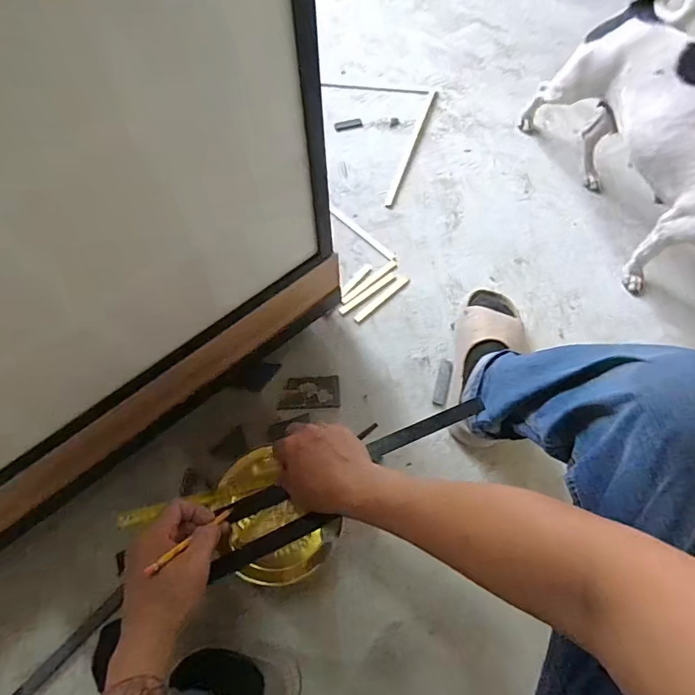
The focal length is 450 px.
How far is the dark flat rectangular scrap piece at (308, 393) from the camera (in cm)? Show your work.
Edges: (278, 400), (340, 397)
Actual size: about 11.4 cm
Size in the image = sqrt((340 - 278)^2 + (400 - 397)^2) = 62 px
Depth = focal length * actual size / size in the image = 450 * 11.4 / 62 = 82.7 cm
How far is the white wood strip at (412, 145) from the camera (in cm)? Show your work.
Edges: (434, 90), (387, 208)
Actual size: about 30.1 cm
Size in the image = sqrt((434 - 387)^2 + (208 - 90)^2) = 127 px
Depth = focal length * actual size / size in the image = 450 * 30.1 / 127 = 106.7 cm
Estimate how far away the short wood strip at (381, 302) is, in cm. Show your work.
Edges: (355, 322), (408, 277)
Actual size: about 14.0 cm
Size in the image = sqrt((408 - 355)^2 + (322 - 277)^2) = 70 px
Depth = focal length * actual size / size in the image = 450 * 14.0 / 70 = 90.0 cm
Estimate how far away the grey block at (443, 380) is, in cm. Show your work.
Edges: (447, 359), (437, 407)
Actual size: about 8.9 cm
Size in the image = sqrt((447 - 437)^2 + (407 - 359)^2) = 49 px
Depth = focal length * actual size / size in the image = 450 * 8.9 / 49 = 81.7 cm
